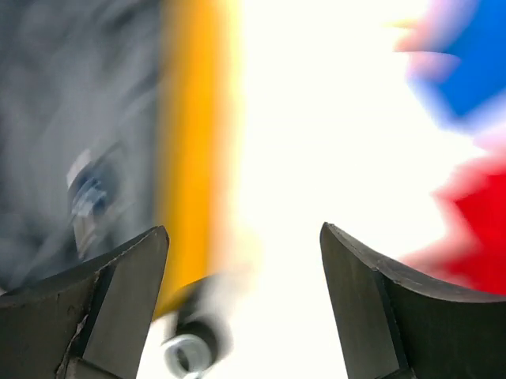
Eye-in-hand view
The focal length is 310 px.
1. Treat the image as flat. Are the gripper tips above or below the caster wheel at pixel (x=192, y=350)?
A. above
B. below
A
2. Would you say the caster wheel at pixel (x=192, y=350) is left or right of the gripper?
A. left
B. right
A
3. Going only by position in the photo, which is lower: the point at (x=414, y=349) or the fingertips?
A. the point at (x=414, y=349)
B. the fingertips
A
